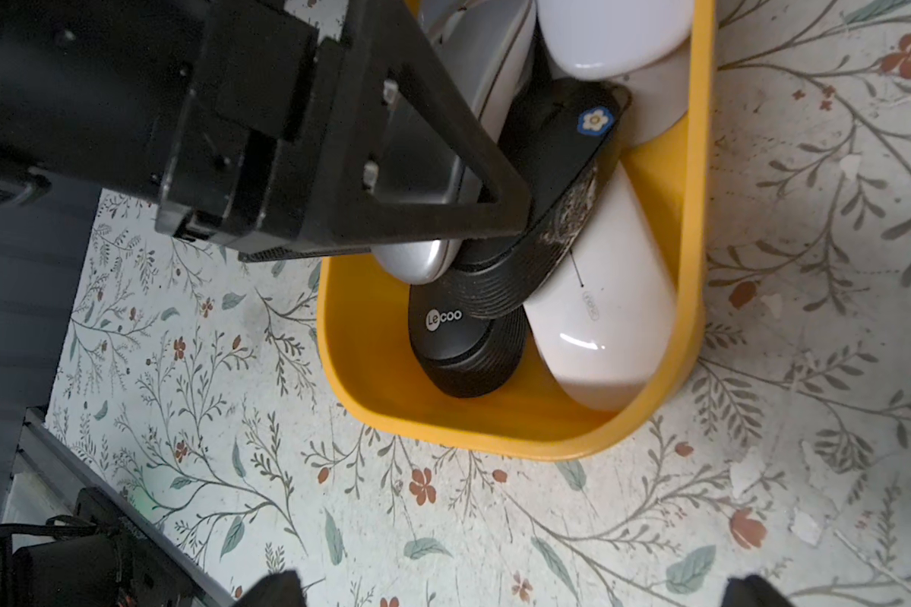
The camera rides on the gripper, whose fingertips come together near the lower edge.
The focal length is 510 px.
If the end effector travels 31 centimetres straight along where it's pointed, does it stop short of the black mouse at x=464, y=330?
No.
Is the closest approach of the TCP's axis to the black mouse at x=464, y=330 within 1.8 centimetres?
No.
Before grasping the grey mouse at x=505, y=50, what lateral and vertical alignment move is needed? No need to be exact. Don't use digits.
One centimetre left, eight centimetres up.
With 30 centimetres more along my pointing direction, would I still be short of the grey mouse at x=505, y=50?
No.
